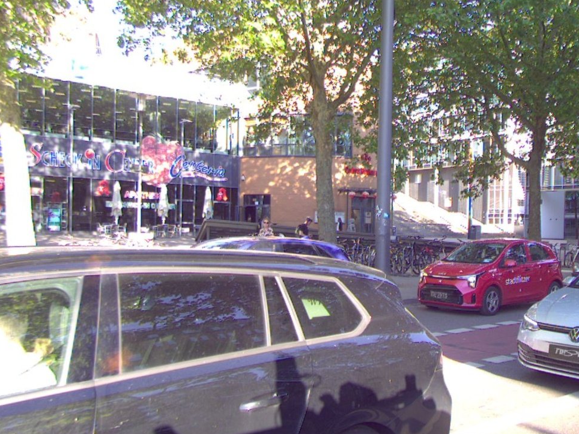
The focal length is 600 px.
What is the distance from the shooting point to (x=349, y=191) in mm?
43705

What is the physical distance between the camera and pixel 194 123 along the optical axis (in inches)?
1770

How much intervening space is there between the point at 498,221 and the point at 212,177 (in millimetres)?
40748

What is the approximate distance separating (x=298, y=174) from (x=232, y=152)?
19.6 feet

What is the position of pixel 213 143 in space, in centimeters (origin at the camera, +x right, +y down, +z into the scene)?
(-568, -535, 4588)

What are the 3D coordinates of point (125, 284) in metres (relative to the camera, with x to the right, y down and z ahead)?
(-0.65, 0.26, 2.42)

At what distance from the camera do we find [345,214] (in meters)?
45.1

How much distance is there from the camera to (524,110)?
83.5 feet

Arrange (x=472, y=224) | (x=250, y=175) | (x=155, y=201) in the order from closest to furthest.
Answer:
(x=155, y=201) < (x=250, y=175) < (x=472, y=224)

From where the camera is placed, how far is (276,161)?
45612 mm

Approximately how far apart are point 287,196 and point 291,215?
4.61ft

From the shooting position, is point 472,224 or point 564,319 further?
point 472,224

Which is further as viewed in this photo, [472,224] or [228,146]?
[472,224]

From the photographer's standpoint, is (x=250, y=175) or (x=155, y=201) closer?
(x=155, y=201)

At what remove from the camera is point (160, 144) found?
143 ft

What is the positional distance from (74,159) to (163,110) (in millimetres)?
11488

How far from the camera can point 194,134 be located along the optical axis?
44966mm

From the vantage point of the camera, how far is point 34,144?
127 feet

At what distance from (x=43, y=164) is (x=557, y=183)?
5638cm

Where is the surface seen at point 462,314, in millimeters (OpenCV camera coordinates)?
(3305, 1779, 11105)

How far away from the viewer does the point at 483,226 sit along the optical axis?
67489 mm

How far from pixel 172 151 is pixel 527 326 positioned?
130ft

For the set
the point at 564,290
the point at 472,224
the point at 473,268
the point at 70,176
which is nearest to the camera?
the point at 564,290
